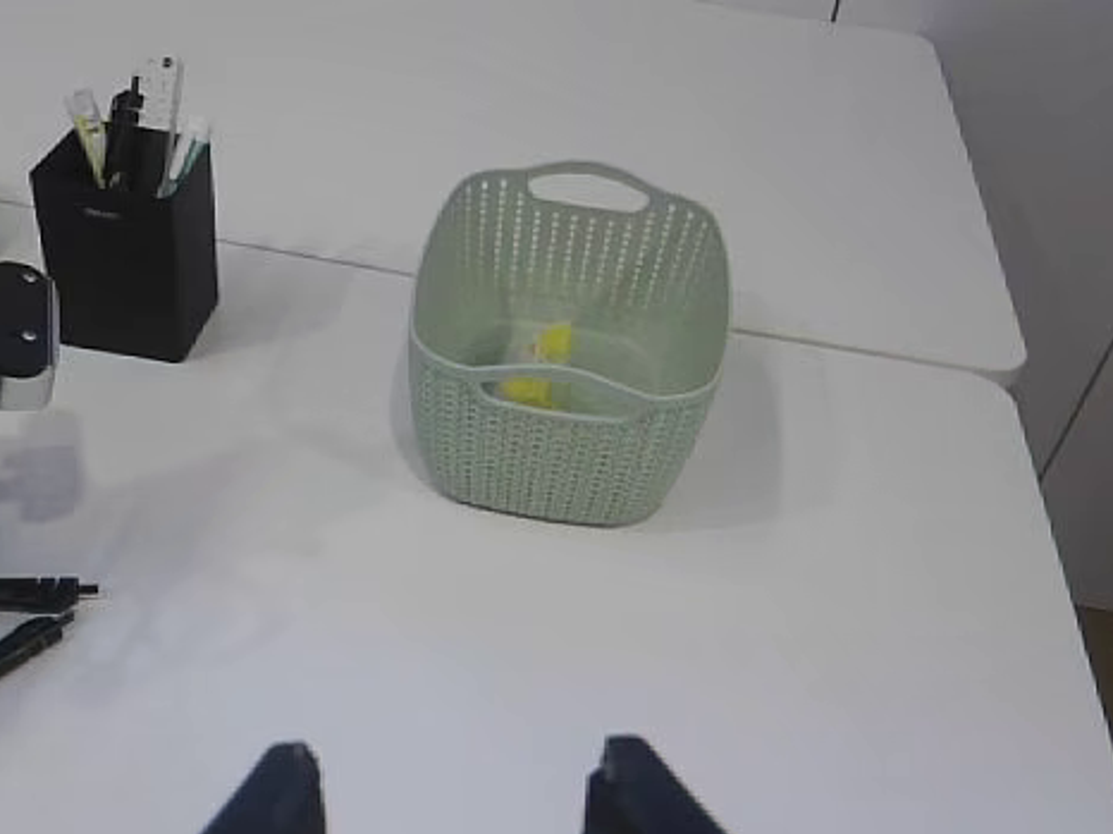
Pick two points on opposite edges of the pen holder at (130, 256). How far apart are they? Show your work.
Actual span ≈ 9.2 cm
Opposite edges: (44, 246), (213, 246)
Span in pixels = 213 − 44 = 169 px
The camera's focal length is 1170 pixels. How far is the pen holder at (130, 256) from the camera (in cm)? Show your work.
Depth = focal length × actual span / span in pixels = 1170 × 9.2 / 169 = 63.7 cm
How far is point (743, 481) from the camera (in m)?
0.63
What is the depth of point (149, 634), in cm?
51.7
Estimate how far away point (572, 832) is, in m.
0.46
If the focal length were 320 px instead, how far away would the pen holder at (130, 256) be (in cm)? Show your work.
Depth = focal length × actual span / span in pixels = 320 × 9.2 / 169 = 17.4 cm
